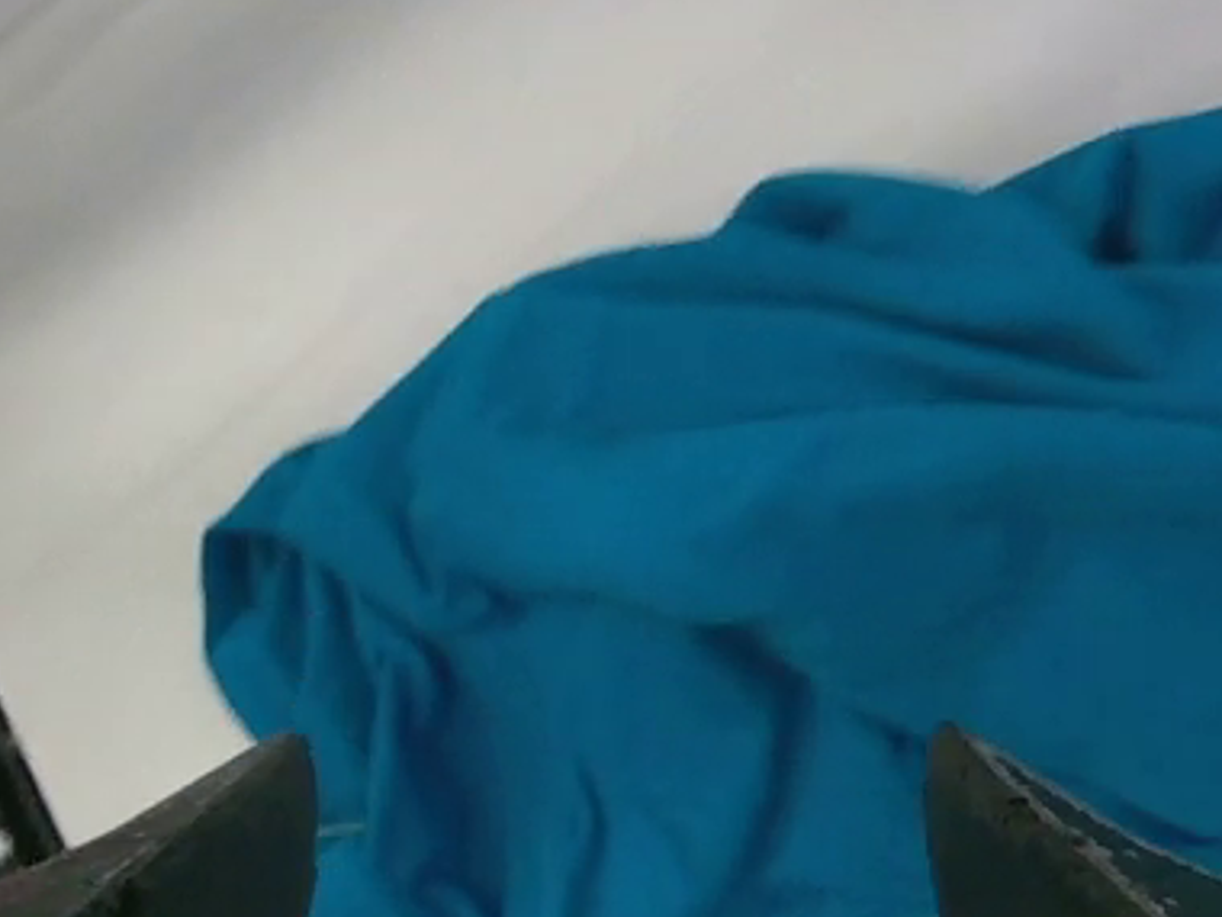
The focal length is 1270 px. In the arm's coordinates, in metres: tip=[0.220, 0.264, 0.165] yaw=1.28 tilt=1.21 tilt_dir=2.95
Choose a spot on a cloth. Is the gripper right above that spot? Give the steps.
Cloth: at (1159, 464)
Going straight down, the gripper lands at: (803, 882)
Gap right in the picture ≈ 0.081 m
Gap up in the picture ≈ 0.075 m
Picture right, in the arm's axes = (cos(yaw), sin(yaw)) = (cos(1.28), sin(1.28)) = (0.287, 0.958)
Picture up, in the arm's axes = (-sin(yaw), cos(yaw)) = (-0.958, 0.287)
Move = gap right · picture right + gap up · picture up = 0.081 · (0.287, 0.958) + 0.075 · (-0.958, 0.287) = (-0.049, 0.099) m
Target = tip + move = (0.220, 0.264) + (-0.049, 0.099) = (0.171, 0.363) m
Distance to move = √((-0.049)² + 0.099²) = 0.110 m
Lined up (within 0.02 m)? 0.110 ≥ 0.02, so no
